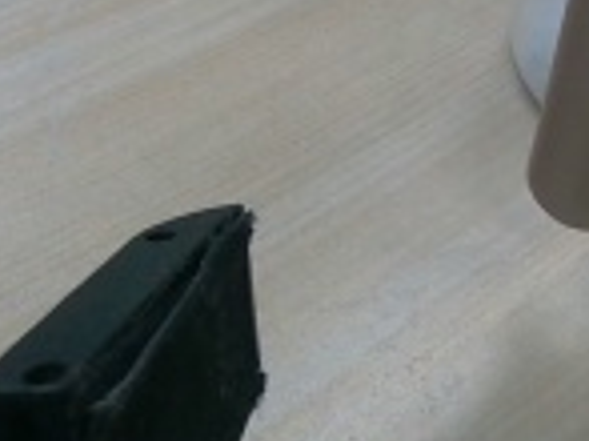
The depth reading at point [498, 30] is 0.198 metres.
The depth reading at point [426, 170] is 0.175 metres.
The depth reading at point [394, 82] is 0.190 metres.
